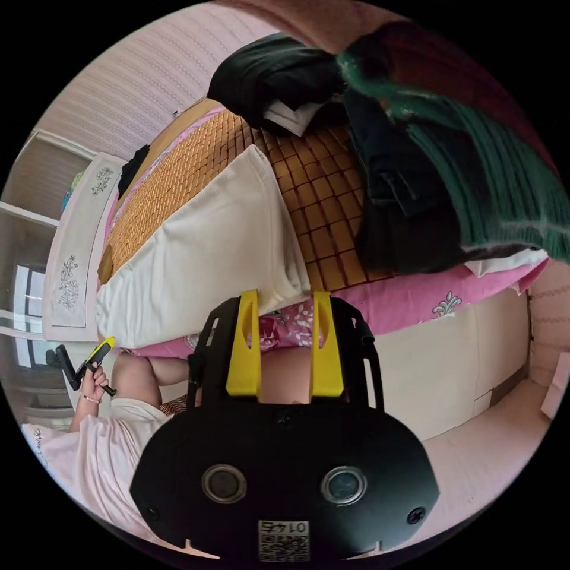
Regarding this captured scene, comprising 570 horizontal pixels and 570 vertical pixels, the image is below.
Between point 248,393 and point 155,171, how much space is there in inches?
41.66

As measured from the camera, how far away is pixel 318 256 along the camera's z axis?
225 millimetres

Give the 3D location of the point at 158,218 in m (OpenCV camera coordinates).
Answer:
(-0.435, -0.249, 0.441)

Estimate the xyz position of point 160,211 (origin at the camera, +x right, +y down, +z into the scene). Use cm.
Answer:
(-43.6, -27.6, 44.5)

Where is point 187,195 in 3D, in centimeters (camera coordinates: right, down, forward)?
(-27.8, -27.3, 38.2)

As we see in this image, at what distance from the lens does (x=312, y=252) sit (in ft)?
0.753

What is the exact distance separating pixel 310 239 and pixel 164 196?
1.971 ft

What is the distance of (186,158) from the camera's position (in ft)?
1.462

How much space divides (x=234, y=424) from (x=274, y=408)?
0.015 metres

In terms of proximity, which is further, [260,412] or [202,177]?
[202,177]

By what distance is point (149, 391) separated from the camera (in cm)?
36.9

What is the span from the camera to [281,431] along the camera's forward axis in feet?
0.133

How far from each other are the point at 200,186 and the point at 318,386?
0.495m

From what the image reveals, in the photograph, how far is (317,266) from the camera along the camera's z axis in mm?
225

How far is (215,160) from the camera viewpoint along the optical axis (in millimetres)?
365

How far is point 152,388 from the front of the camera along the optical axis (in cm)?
39.1

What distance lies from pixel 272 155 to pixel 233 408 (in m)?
0.384

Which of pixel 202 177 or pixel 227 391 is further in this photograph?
pixel 202 177

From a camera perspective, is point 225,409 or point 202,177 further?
point 202,177

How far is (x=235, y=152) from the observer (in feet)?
1.088

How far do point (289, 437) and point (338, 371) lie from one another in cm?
3.5
